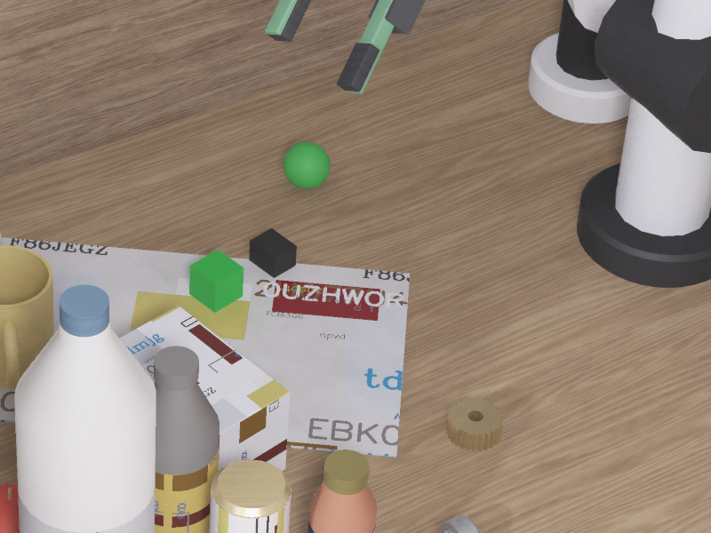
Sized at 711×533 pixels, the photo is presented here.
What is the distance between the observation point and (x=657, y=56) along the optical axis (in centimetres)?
190.2

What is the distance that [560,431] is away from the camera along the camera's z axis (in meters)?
1.88

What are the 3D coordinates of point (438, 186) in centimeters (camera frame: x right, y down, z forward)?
(7.1, -6.8, 209.8)

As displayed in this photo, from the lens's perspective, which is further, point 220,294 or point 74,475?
point 220,294

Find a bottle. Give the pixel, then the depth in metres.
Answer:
(85, 428), 1.506 metres

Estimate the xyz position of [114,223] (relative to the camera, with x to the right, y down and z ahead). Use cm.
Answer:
(-19.9, -3.5, 203.4)

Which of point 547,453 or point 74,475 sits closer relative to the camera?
point 74,475

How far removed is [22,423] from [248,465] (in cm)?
18.2

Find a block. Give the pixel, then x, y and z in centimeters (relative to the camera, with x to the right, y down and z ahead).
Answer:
(273, 252), at (-6.6, -1.1, 198.2)

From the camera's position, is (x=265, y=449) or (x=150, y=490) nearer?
(x=150, y=490)

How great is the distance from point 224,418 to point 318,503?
0.12 metres

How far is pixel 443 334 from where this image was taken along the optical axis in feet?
6.41

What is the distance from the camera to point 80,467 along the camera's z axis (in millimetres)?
1521

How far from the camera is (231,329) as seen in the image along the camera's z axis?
194.1 cm

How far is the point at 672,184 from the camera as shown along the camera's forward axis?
1.98m

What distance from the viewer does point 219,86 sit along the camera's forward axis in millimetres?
3567

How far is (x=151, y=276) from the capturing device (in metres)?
1.98

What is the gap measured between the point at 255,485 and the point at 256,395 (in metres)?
0.15

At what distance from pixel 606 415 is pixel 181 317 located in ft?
1.10
